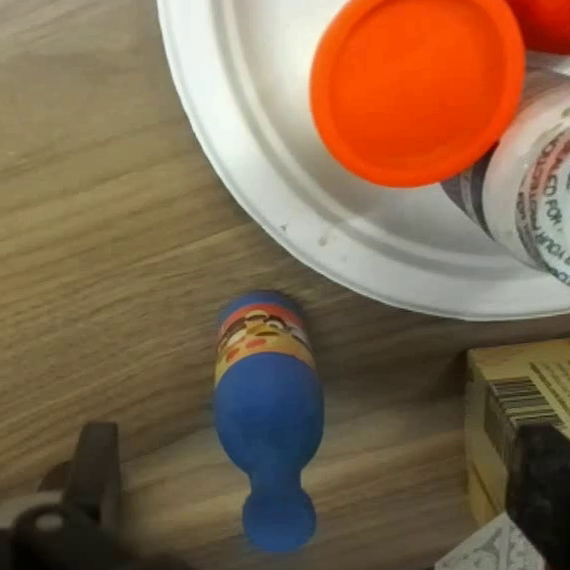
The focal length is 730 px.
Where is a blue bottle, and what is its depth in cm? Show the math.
Location: (270, 415)
Edges: (213, 422), (324, 422)
Size in pixels = 324 − 213 = 111 px
Actual size ≈ 3.1 cm
Distance from the camera = focal length × actual size / size in pixels = 730 × 3.1 / 111 = 20.4 cm
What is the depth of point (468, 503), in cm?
29.3
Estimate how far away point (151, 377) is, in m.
0.28
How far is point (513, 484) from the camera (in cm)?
15.9
